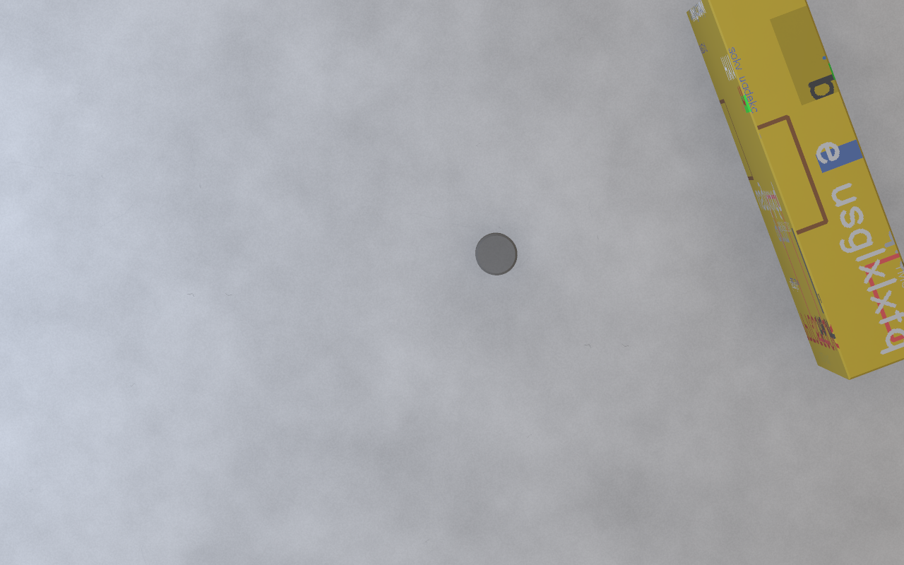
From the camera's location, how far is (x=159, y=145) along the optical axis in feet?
3.943

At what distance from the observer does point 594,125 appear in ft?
3.940

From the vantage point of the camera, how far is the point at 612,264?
3.948 feet

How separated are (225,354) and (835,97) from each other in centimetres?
31.1

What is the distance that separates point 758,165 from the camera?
114.2 cm

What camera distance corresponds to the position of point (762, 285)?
1203mm

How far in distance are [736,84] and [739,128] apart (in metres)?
0.056

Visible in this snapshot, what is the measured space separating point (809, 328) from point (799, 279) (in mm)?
38

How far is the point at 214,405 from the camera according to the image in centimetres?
120.6

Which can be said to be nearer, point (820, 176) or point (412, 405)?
point (820, 176)

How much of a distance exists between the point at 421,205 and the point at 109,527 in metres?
0.211

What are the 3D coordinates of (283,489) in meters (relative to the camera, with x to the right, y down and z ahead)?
(-0.079, 0.097, 1.207)

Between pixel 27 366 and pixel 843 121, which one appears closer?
pixel 843 121

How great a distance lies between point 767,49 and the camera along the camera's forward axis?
43.38 inches

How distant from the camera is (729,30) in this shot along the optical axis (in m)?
1.102

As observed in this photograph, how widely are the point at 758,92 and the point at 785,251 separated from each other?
0.300ft

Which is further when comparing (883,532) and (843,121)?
(883,532)

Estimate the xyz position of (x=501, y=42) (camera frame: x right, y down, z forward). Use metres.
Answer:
(0.023, -0.112, 1.200)

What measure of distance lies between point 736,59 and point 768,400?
0.605ft

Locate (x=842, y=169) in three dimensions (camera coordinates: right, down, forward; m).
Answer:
(0.168, -0.049, 1.104)

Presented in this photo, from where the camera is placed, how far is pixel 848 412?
1.205 metres
